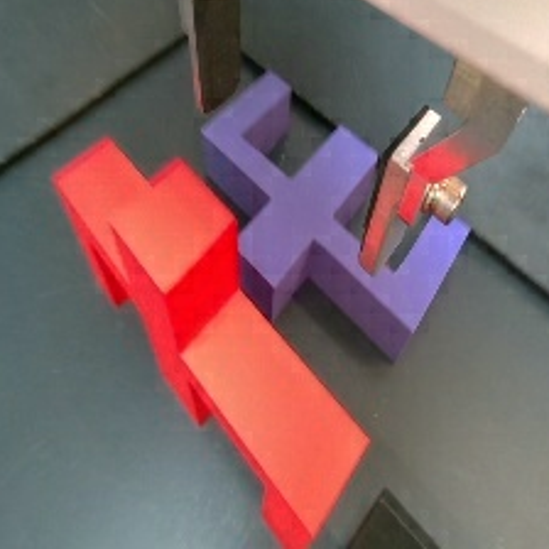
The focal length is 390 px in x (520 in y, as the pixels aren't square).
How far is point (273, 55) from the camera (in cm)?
31.2
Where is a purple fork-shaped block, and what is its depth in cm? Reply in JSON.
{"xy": [297, 231], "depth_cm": 21.4}
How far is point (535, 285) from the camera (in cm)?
23.9
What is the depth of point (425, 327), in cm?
22.4
